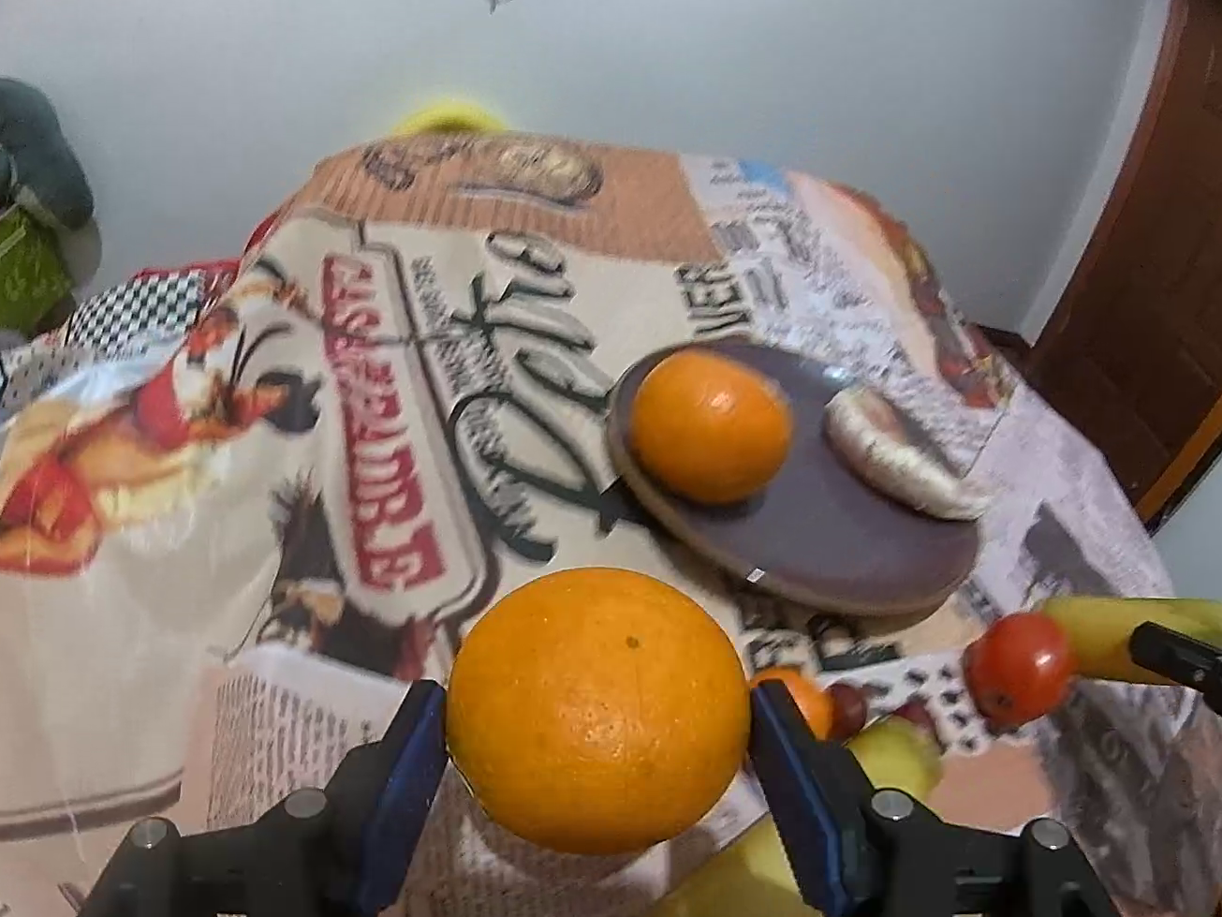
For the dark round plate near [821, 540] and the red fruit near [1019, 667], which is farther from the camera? That would be the dark round plate.
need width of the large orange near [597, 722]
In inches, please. I'd put it at 2.2 in.
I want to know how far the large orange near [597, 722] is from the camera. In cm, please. The large orange near [597, 722] sits about 9.2 cm away.
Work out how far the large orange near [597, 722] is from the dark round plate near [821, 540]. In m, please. That's roughly 0.183 m.
